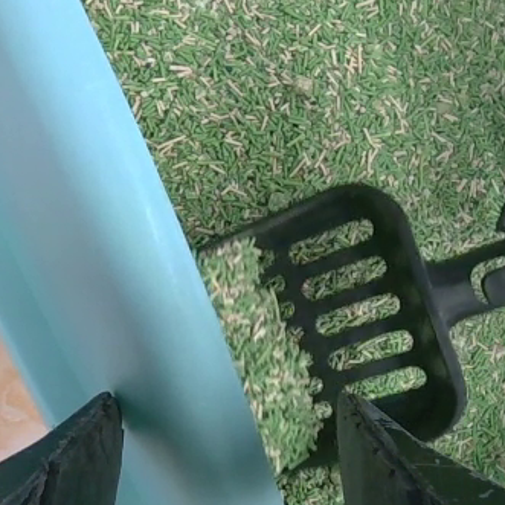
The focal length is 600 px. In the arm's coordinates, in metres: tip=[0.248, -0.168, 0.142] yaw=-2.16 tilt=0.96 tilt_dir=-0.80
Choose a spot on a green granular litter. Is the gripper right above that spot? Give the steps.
Green granular litter: at (278, 84)
Going straight down, the gripper lands at: (231, 410)
Offset right in the image ≈ 0.051 m
Offset up in the image ≈ 0.138 m
Image right, in the arm's axes = (cos(yaw), sin(yaw)) = (cos(-2.16), sin(-2.16)) = (-0.556, -0.831)
Image up, in the arm's axes = (-sin(yaw), cos(yaw)) = (0.831, -0.556)
Move = offset right × image right + offset up × image up = 0.051 × (-0.556, -0.831) + 0.138 × (0.831, -0.556) = (0.086, -0.119) m
Goal = tip + move = (0.248, -0.168) + (0.086, -0.119) = (0.334, -0.287) m
Distance to move = √(0.086² + (-0.119)²) = 0.147 m
Lined up (within 0.02 m)? 0.147 ≥ 0.02, so no
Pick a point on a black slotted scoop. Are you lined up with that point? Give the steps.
Black slotted scoop: at (435, 293)
Going straight down, the gripper lands at: (231, 410)
Offset right in the image ≈ 0.086 m
Offset up in the image ≈ 0.037 m
Image right, in the arm's axes = (cos(yaw), sin(yaw)) = (cos(-2.16), sin(-2.16)) = (-0.556, -0.831)
Image up, in the arm's axes = (-sin(yaw), cos(yaw)) = (0.831, -0.556)
Move = offset right × image right + offset up × image up = 0.086 × (-0.556, -0.831) + 0.037 × (0.831, -0.556) = (-0.017, -0.092) m
Goal = tip + move = (0.248, -0.168) + (-0.017, -0.092) = (0.231, -0.260) m
Distance to move = √((-0.017)² + (-0.092)²) = 0.094 m
Lined up (within 0.02 m)? 0.094 ≥ 0.02, so no
